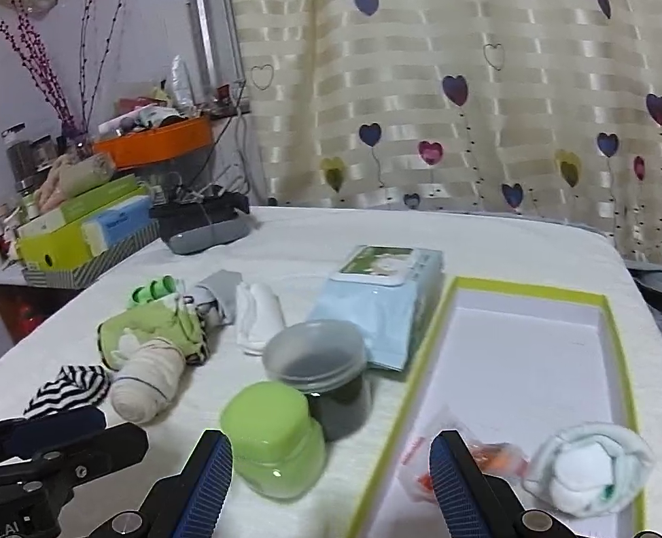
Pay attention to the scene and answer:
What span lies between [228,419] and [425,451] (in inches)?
5.02

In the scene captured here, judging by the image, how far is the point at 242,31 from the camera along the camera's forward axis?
28.15 inches

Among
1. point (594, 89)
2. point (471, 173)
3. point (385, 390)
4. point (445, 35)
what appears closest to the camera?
point (385, 390)

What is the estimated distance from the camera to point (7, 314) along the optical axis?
1015 mm

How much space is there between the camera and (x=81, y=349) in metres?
0.425

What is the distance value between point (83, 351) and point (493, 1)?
83.1 cm

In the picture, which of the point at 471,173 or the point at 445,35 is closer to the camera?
the point at 445,35

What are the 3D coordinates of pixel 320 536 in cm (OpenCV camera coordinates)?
(-0.6, 15.0, 20.1)

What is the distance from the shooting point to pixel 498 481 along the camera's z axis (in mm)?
84

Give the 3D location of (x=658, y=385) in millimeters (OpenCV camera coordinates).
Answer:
(273, 83, 259)

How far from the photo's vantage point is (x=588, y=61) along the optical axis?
0.590 meters

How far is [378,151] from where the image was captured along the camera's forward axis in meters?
0.804

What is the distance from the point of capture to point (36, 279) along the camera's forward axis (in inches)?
26.67

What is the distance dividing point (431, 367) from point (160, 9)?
3.652 ft

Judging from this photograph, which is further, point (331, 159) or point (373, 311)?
point (331, 159)

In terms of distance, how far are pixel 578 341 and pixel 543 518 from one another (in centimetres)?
31.4

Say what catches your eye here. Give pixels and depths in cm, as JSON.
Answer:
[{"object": "green box", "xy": [547, 354], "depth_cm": 31.7}]

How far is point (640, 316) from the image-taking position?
0.350m
